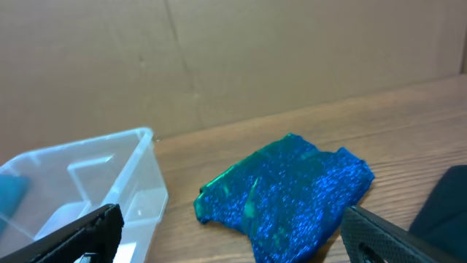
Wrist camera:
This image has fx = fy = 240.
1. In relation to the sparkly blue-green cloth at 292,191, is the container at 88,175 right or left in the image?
Left.
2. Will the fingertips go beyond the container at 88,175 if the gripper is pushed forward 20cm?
No.
